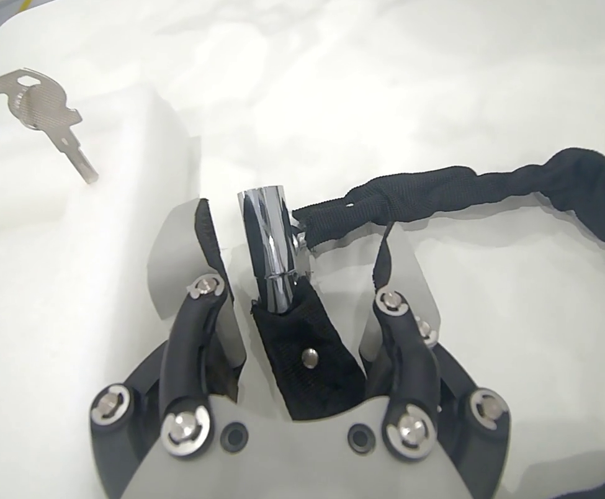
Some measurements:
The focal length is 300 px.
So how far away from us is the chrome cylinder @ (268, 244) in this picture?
About 110 millimetres
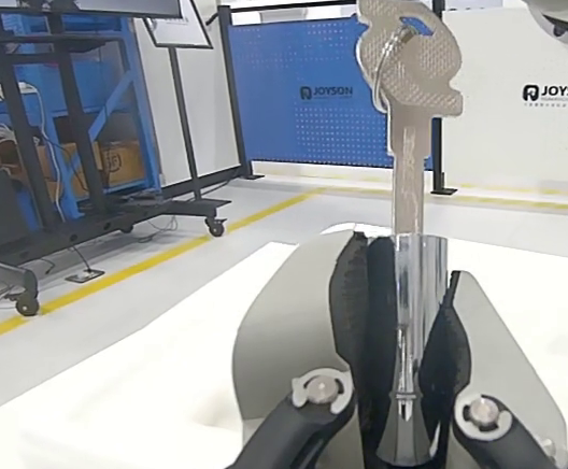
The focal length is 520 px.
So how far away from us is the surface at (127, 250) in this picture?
About 2711 millimetres
